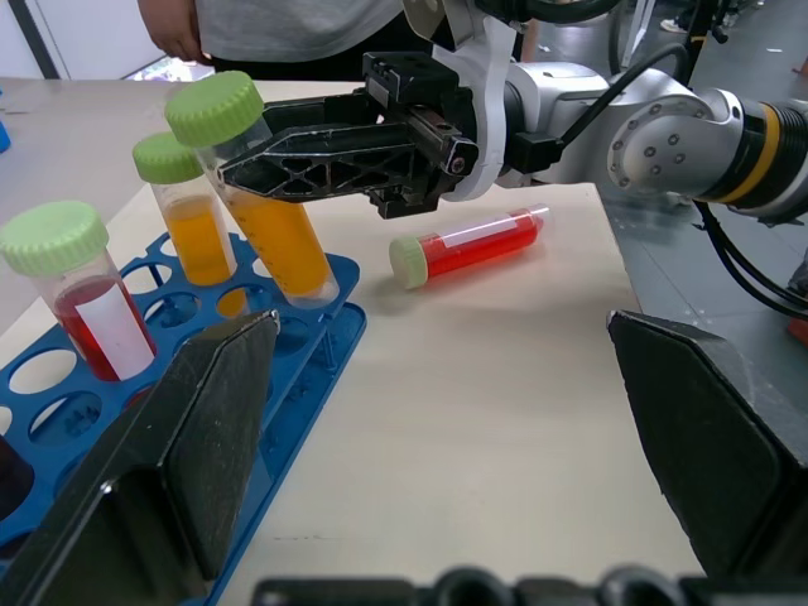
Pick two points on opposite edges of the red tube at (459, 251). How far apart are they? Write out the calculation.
Actual span: about 10.6 cm
Edges: (391, 267), (538, 233)
Apparent span = sqrt((538 - 391)^2 + (267 - 233)^2) = 151 px
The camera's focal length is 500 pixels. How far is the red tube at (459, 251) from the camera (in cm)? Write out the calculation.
Distance = focal length * actual span / apparent span = 500 * 10.6 / 151 = 35.1 cm
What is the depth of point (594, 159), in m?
0.260
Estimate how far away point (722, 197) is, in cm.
27.6
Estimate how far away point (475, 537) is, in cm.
20.9
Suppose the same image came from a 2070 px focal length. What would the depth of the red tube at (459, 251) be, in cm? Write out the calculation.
Distance = focal length * actual span / apparent span = 2070 * 10.6 / 151 = 145.3 cm
